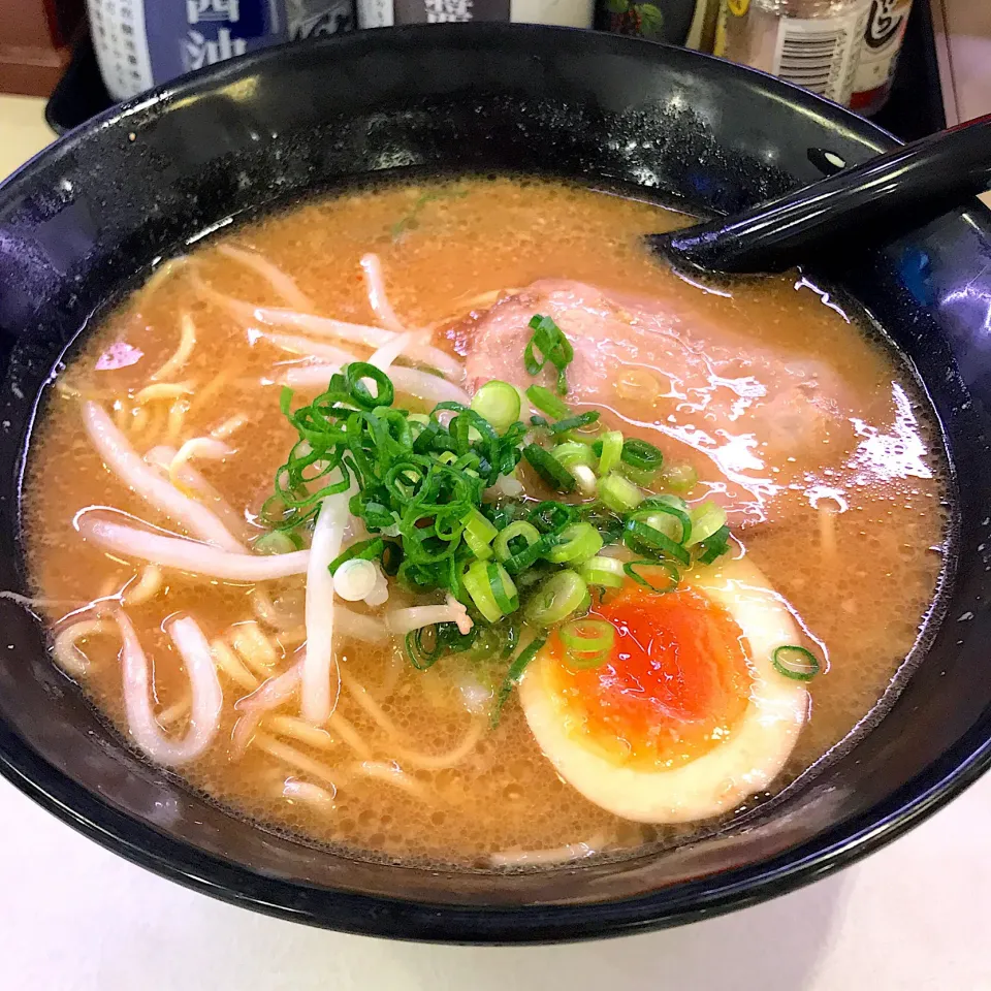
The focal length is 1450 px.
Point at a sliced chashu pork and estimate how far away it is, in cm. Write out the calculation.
Location: (675, 388)
Opposite edges: (474, 314), (845, 447)
Span in the image = √((845 − 474)² + (447 − 314)²) = 394 px
Physical span ≈ 8.1 cm
Distance from the camera = focal length × physical span ÷ span in the image = 1450 × 8.1 ÷ 394 = 29.8 cm
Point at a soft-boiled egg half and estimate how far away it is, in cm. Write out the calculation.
Location: (674, 698)
Opposite edges: (558, 772), (794, 621)
Span in the image = √((794 − 558)² + (772 − 621)²) = 280 px
Physical span ≈ 4.7 cm
Distance from the camera = focal length × physical span ÷ span in the image = 1450 × 4.7 ÷ 280 = 24.3 cm
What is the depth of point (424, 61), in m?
0.319
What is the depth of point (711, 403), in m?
0.293
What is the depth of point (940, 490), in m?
0.279
